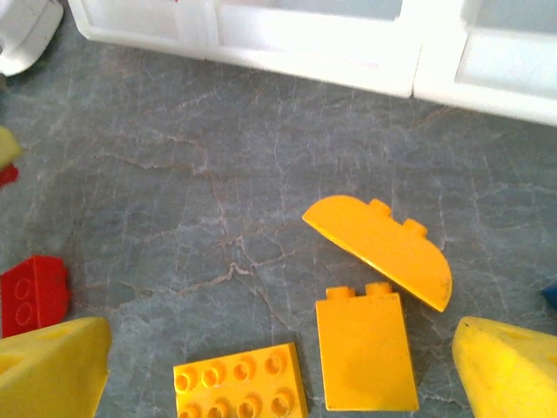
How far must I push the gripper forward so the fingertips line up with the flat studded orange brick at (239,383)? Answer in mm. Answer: 36 millimeters
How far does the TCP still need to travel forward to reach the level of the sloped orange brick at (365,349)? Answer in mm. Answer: 19 millimeters
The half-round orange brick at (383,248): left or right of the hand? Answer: Right
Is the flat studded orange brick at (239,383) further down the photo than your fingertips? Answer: Yes
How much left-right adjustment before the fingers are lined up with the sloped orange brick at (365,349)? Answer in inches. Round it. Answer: Right by 1 inch
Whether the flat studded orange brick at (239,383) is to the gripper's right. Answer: No
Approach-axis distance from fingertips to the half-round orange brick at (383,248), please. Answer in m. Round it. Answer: 0.04 meters
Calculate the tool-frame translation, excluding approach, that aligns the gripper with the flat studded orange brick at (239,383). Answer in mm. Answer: Left by 20 millimeters, then down by 69 millimeters
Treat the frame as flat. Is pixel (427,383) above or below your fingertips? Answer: Below
